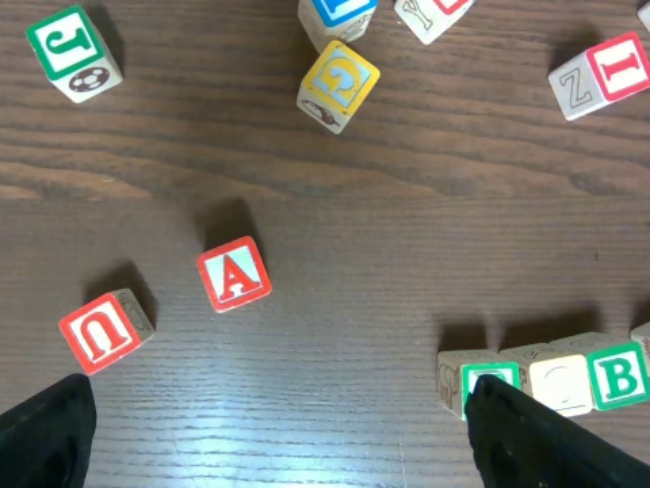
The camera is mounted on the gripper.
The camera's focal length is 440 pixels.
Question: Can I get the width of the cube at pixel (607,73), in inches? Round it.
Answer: 1 inch

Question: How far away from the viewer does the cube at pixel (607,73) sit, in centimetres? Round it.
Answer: 22 centimetres

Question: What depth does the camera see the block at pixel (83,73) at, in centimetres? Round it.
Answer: 22 centimetres

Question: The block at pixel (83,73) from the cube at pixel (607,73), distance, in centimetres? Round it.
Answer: 27 centimetres

